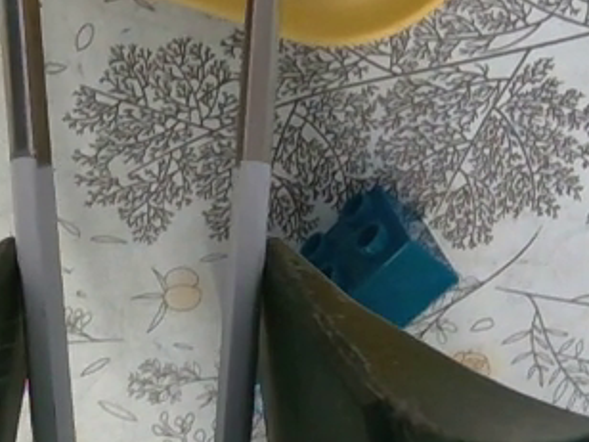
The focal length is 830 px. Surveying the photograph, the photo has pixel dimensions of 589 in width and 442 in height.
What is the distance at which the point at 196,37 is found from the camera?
209 mm

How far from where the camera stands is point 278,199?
0.774 feet

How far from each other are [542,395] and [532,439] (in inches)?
9.06

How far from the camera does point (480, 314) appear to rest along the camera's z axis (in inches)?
10.48

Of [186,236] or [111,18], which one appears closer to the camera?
[111,18]

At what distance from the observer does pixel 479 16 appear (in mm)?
219

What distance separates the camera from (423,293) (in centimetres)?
21.9

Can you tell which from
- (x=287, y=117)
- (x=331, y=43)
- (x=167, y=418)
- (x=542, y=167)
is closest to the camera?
(x=331, y=43)

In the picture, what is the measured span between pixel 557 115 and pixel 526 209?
0.094 feet

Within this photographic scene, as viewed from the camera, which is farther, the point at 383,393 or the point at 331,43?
the point at 331,43

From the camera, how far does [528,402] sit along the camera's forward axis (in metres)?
0.086

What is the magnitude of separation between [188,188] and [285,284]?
0.114 meters

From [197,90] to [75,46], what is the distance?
0.034m

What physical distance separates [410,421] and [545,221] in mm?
192

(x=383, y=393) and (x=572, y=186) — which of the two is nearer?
(x=383, y=393)

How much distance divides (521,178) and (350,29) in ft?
0.241

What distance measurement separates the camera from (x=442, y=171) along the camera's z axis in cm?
24.0

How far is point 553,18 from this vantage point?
223mm

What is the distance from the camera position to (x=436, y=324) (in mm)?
266

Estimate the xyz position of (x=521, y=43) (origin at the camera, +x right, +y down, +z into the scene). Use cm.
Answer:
(5.8, -4.7, 22.5)

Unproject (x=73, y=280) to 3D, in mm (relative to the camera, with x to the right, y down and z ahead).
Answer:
(-65, 18, 238)

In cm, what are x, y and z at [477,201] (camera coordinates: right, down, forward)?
(5.0, -0.6, 24.6)

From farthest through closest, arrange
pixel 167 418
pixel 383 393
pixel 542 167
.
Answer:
pixel 167 418 → pixel 542 167 → pixel 383 393
